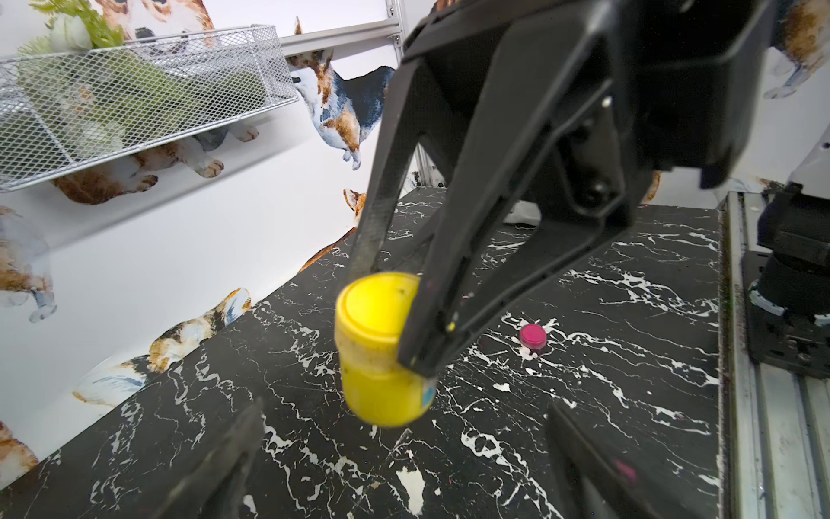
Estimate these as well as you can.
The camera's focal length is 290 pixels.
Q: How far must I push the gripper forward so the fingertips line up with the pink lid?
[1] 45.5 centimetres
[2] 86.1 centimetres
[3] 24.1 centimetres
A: [3]
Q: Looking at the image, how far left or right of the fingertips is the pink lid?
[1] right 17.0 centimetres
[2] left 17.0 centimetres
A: [1]
